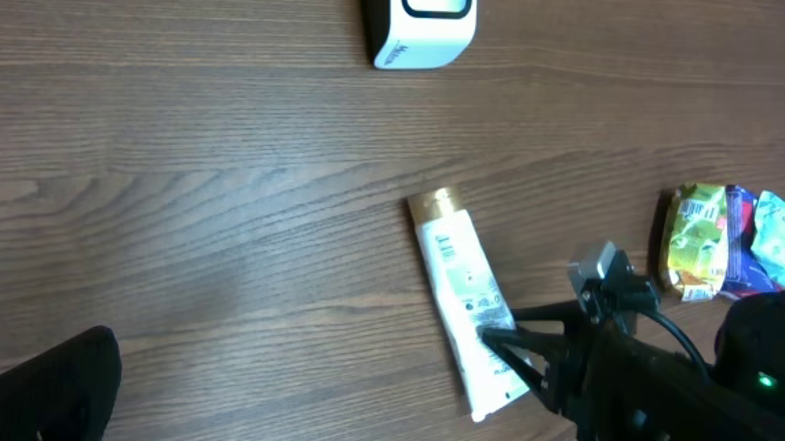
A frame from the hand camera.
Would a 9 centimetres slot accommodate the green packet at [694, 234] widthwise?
yes
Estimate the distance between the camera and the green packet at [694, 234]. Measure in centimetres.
about 51 centimetres
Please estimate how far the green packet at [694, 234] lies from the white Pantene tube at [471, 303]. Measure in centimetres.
about 32 centimetres
